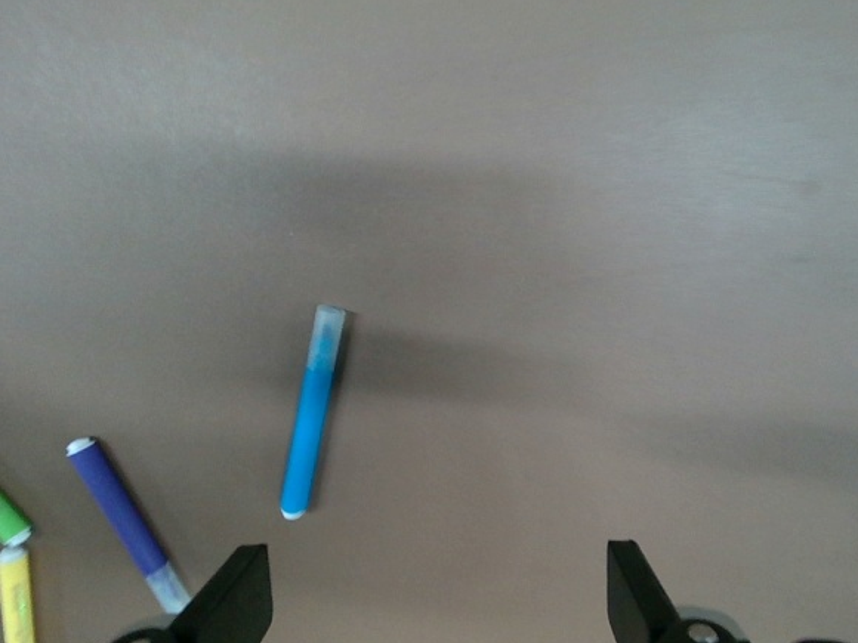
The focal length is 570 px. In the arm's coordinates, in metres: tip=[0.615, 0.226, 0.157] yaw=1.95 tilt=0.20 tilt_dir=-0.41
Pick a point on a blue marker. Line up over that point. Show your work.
Blue marker: at (330, 318)
Spot straight below the gripper: (495, 379)
Gap right in the picture: about -0.089 m
Gap up in the picture: about 0.033 m
Picture right, in the arm's axes = (cos(yaw), sin(yaw)) = (cos(1.95), sin(1.95)) = (-0.370, 0.929)
Picture up, in the arm's axes = (-sin(yaw), cos(yaw)) = (-0.929, -0.370)
Move = gap right * picture right + gap up * picture up = -0.089 * (-0.370, 0.929) + 0.033 * (-0.929, -0.370) = (0.002, -0.095) m
New position = tip + move = (0.615, 0.226) + (0.002, -0.095) = (0.617, 0.131) m
Length of the move = sqrt(0.002^2 + (-0.095)^2) = 0.095 m
Lined up to begin with (within 0.02 m)? 0.095 >= 0.02, so no
